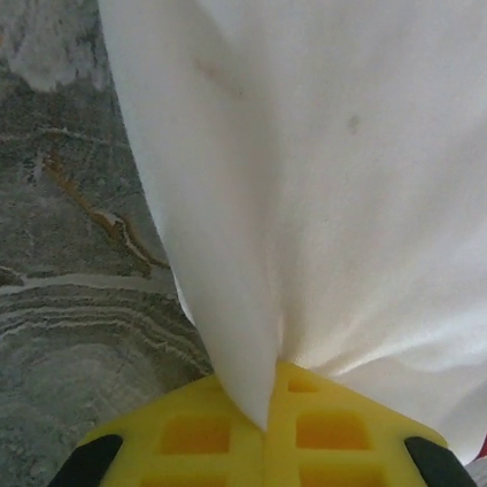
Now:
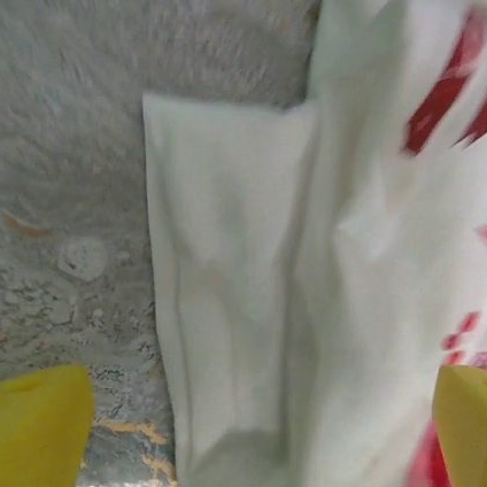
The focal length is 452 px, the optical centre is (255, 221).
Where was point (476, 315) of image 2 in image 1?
moved
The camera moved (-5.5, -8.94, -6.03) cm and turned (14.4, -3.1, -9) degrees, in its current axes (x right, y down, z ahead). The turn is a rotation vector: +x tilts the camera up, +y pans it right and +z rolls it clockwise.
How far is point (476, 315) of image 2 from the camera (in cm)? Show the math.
Match in image 1: it moved, so can't triangulate
Estimated depth ≈ 11.1 cm
